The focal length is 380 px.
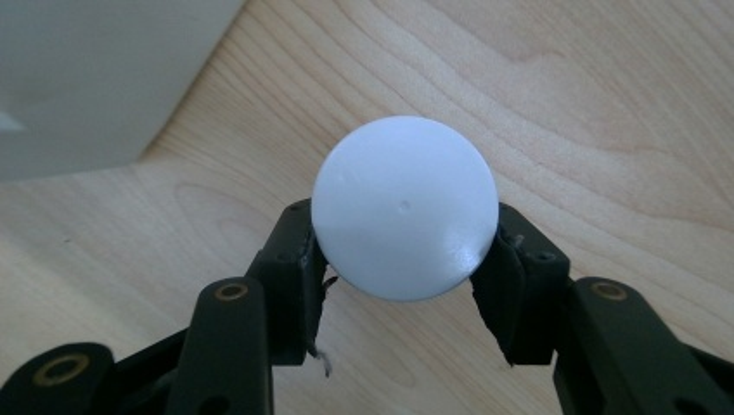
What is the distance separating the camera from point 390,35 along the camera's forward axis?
0.130m

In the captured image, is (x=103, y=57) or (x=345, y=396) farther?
(x=345, y=396)

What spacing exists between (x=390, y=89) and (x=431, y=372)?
11.1 centimetres

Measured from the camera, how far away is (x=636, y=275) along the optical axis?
14.3 centimetres

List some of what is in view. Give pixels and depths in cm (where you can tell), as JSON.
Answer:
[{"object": "white ball", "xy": [404, 222]}, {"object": "wooden desk", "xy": [606, 111], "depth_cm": 13.3}]

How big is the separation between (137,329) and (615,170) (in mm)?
193

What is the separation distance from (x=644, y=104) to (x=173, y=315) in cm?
19.3

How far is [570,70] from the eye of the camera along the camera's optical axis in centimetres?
13.1

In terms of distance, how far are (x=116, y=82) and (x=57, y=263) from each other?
0.247 feet

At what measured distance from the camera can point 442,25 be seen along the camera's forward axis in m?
0.129

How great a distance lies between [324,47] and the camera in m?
0.131

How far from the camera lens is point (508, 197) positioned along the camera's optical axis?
139mm

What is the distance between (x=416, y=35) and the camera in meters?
0.130

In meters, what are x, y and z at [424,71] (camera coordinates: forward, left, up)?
(0.132, -0.021, 0.047)

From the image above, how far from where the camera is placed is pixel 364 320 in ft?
0.485

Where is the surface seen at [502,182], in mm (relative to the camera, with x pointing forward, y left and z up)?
(138, -50, 9)
